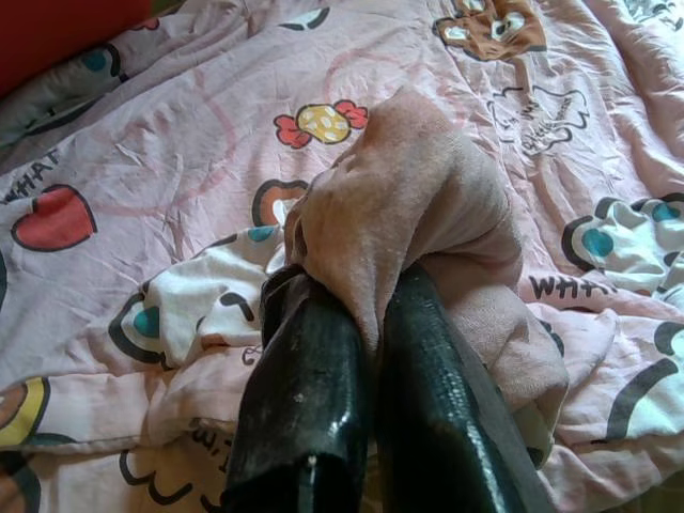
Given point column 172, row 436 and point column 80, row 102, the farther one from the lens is point column 80, row 102.
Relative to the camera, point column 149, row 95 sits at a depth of 48.9 cm.
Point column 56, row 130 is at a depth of 51.5 cm.
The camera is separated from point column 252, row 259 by 35.5 cm.
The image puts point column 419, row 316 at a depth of 6.5 cm.
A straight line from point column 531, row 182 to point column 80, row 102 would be 57.1 cm long.
